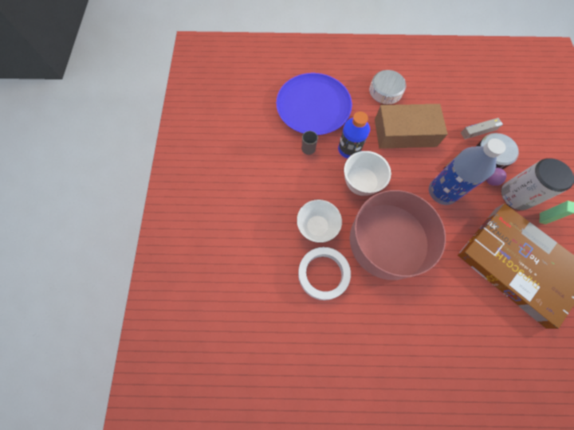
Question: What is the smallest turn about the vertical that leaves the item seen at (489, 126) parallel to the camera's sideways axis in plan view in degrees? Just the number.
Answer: 18

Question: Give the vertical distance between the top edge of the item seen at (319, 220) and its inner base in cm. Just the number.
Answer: 3.6

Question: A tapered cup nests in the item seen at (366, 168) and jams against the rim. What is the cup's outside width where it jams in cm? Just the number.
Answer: 9.4

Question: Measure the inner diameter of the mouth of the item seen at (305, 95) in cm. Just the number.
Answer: 18.2

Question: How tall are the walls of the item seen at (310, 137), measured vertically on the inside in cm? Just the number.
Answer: 4.0

